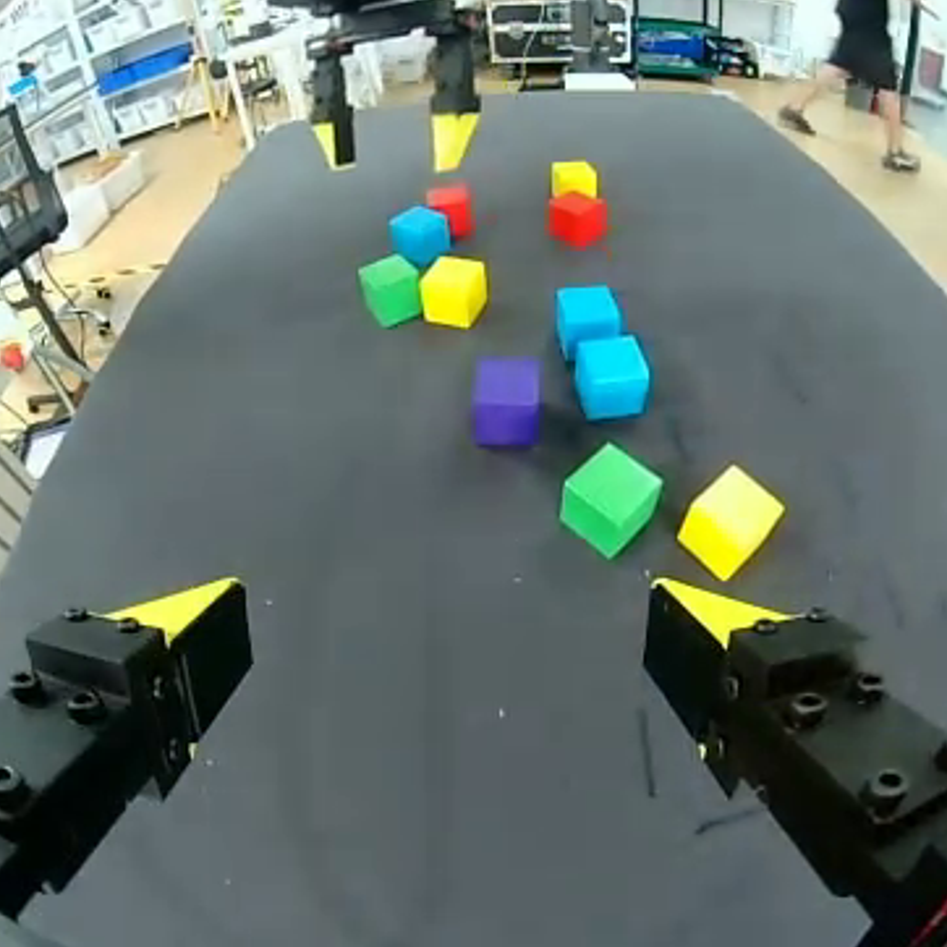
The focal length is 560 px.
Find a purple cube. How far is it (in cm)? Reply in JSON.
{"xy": [506, 385], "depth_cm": 25.8}
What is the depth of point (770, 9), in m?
3.344
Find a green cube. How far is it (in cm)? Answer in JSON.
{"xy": [610, 498], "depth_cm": 21.1}
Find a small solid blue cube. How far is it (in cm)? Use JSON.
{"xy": [610, 375], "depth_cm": 25.9}
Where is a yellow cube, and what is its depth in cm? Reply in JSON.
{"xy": [731, 519], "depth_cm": 19.6}
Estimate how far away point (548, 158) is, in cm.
51.6
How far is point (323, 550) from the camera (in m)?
0.238
